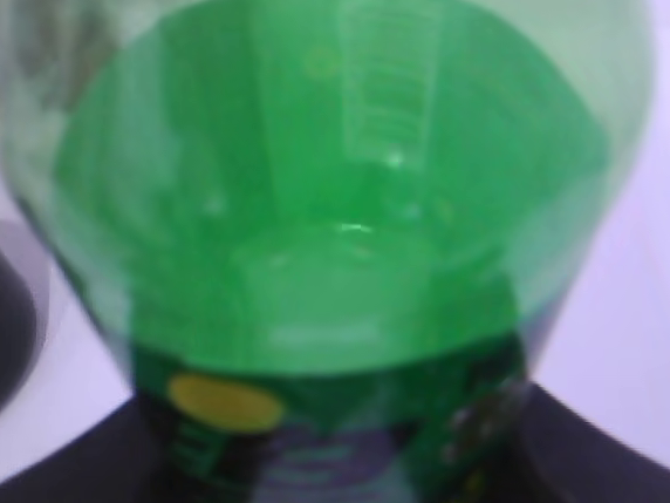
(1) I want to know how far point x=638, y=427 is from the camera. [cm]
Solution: Around 16.0 centimeters
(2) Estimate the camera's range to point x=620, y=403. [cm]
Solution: Around 16.5 centimeters
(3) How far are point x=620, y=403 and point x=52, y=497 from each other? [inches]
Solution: Around 6.0 inches
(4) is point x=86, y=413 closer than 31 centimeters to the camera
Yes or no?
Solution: Yes
